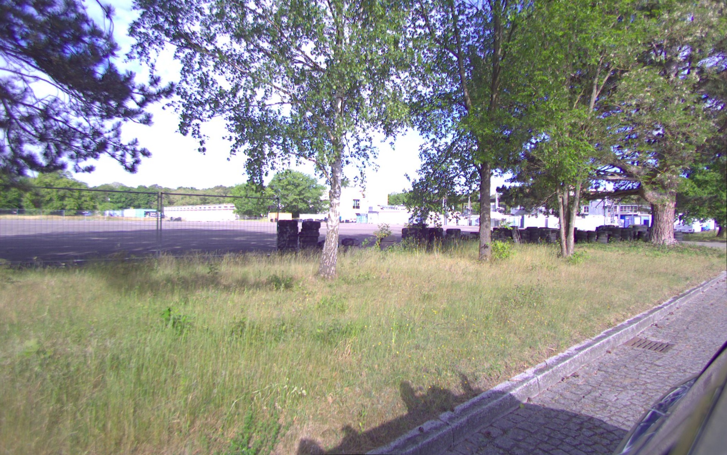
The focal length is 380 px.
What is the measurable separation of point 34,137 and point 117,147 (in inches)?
53.1

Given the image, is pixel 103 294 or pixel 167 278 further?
pixel 167 278

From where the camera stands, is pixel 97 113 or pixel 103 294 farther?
pixel 97 113

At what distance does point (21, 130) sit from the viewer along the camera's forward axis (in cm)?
704

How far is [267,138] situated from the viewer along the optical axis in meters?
7.36

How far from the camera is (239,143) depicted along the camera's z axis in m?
8.25

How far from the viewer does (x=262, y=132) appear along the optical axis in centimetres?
700

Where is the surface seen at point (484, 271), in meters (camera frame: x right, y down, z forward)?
(2.73, 1.00, 8.20)

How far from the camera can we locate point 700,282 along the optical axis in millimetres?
9250

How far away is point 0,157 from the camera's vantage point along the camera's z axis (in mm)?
6659

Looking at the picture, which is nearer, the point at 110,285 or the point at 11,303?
the point at 11,303

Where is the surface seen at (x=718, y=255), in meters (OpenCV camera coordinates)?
(14.50, 1.27, 15.16)

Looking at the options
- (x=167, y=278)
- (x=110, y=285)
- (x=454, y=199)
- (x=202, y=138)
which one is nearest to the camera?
(x=110, y=285)

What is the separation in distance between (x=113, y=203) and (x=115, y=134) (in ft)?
9.97

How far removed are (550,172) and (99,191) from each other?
13.2 metres

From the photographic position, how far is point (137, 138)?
816cm

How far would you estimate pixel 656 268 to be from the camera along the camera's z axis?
9.63 metres

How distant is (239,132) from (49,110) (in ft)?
11.1

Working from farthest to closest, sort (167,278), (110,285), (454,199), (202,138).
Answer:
1. (454,199)
2. (202,138)
3. (167,278)
4. (110,285)

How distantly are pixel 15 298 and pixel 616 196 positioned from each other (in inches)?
976

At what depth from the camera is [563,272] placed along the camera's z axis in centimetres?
901

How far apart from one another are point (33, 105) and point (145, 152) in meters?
2.03

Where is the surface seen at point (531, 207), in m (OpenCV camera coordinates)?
(8.05, -0.68, 17.51)
